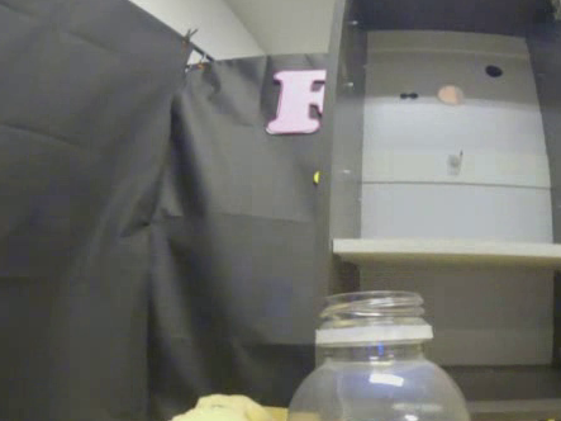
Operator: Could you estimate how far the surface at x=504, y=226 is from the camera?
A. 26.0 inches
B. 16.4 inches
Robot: A. 26.0 inches
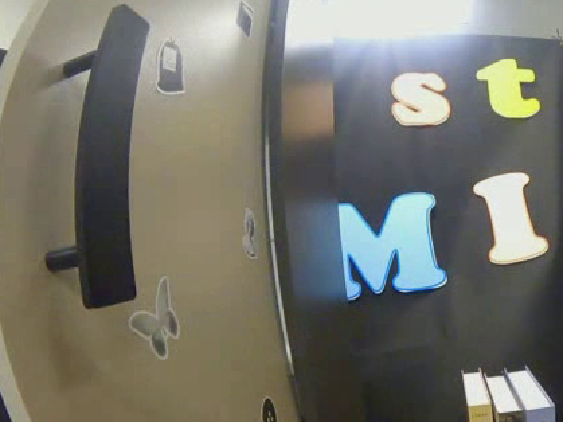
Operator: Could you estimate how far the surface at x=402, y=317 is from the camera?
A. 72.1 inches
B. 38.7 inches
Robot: B. 38.7 inches
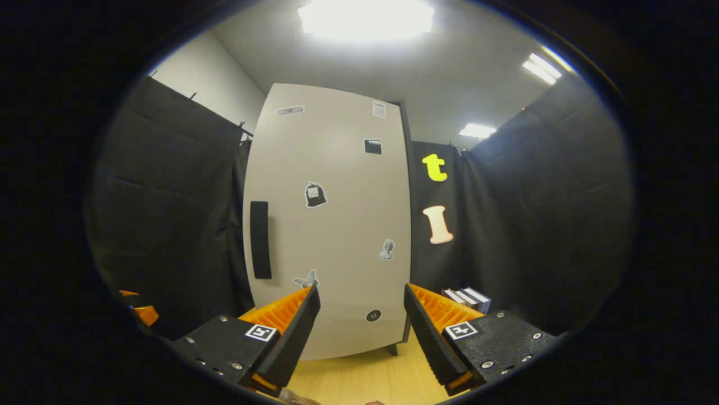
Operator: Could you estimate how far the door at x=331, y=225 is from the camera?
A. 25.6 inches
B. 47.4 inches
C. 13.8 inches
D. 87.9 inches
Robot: C. 13.8 inches
